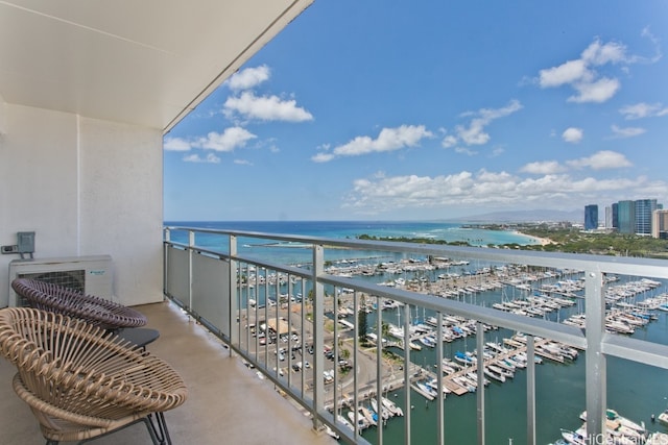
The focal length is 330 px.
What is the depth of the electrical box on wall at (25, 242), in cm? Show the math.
Endpoints: (25, 231), (25, 254)
Real size ≈ 26.0 cm
Size in pixels = 254 - 231 = 23 px
Distance = focal length × real size / size in pixels = 330 × 26.0 / 23 = 373.0 cm
